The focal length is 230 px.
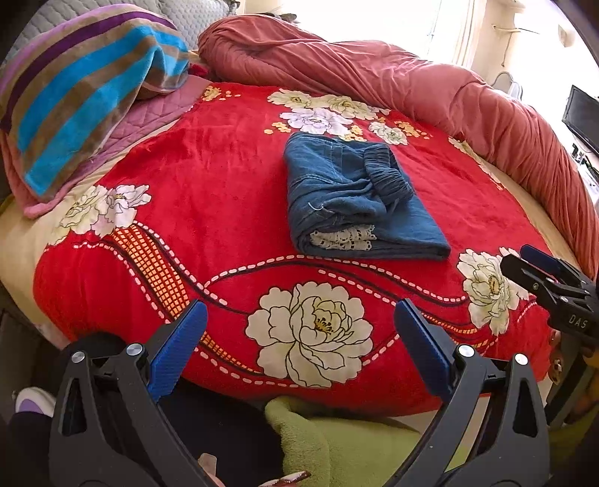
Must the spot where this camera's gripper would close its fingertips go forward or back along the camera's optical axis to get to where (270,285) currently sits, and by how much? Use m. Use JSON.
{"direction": "forward", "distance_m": 0.057}

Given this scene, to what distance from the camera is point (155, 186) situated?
9.74 inches

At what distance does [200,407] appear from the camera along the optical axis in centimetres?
14.0

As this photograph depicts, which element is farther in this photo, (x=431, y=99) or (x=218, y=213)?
(x=431, y=99)

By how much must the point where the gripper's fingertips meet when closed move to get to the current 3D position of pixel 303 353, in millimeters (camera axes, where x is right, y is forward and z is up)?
(3, 29, -52)

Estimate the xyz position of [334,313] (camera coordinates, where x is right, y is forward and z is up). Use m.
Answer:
(0.029, 0.179, -0.060)

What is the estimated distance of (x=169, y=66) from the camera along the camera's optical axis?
1.217 feet

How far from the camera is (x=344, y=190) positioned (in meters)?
0.201

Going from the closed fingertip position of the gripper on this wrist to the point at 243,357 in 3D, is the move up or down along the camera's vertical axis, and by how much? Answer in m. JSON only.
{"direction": "down", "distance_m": 0.054}

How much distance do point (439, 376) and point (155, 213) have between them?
10.52 inches

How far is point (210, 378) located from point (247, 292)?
0.078 metres

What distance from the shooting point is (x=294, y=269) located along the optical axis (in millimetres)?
200

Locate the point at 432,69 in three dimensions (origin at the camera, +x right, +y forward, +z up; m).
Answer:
(0.470, 0.542, 0.596)

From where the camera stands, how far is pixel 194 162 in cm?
29.5

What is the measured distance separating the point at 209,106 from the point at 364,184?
465mm

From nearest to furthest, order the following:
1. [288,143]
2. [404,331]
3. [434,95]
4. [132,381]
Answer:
[132,381]
[404,331]
[288,143]
[434,95]

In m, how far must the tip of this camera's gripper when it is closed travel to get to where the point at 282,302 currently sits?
0.053

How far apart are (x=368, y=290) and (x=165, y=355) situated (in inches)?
6.68

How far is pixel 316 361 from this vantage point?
6.22 inches

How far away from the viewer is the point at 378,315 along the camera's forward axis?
0.597 feet

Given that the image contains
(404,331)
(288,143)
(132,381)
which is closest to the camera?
(132,381)

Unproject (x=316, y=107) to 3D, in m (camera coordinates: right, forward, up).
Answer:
(0.046, 0.514, 0.333)

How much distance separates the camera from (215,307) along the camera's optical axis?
168 mm

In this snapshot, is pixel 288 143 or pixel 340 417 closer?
pixel 340 417

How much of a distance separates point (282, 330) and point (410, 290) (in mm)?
126

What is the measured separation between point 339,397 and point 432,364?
12.4 centimetres

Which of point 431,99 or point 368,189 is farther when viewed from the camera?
point 431,99
